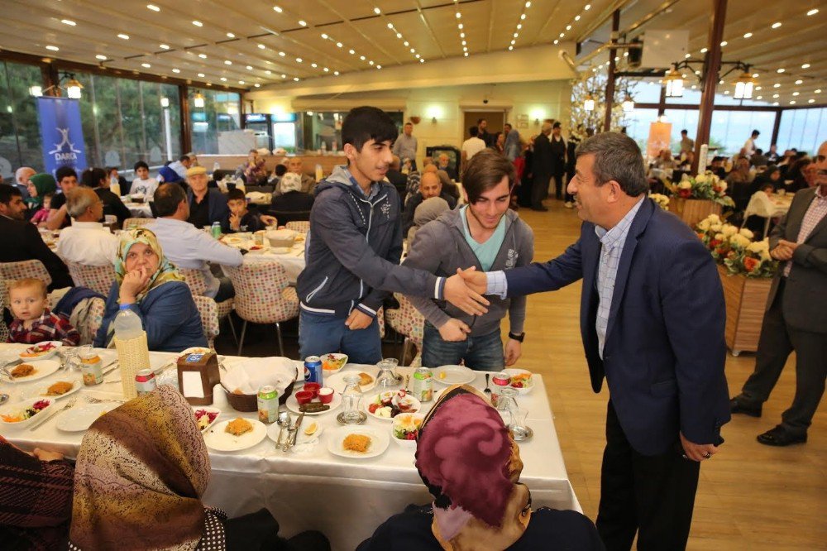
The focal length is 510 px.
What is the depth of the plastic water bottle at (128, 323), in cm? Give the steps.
Edges: (128, 304), (128, 340)
Real size: about 13.9 cm
Size in the image = 340 - 304 = 36 px
Distance = focal length * real size / size in the image = 510 * 13.9 / 36 = 196.9 cm
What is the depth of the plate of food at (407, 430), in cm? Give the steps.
Edges: (407, 412), (407, 448)
Real size: about 12.4 cm
Size in the image = 448 - 412 = 36 px
Distance = focal length * real size / size in the image = 510 * 12.4 / 36 = 175.7 cm
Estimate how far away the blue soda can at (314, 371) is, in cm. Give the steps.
Edges: (312, 356), (313, 383)
Real size: about 10.9 cm
Size in the image = sqrt((313 - 312)^2 + (383 - 356)^2) = 27 px
Distance = focal length * real size / size in the image = 510 * 10.9 / 27 = 205.9 cm
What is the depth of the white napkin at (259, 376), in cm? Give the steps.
Edges: (220, 376), (297, 376)
Real size: about 30.0 cm
Size in the image = 297 - 220 = 77 px
Distance = focal length * real size / size in the image = 510 * 30.0 / 77 = 198.7 cm
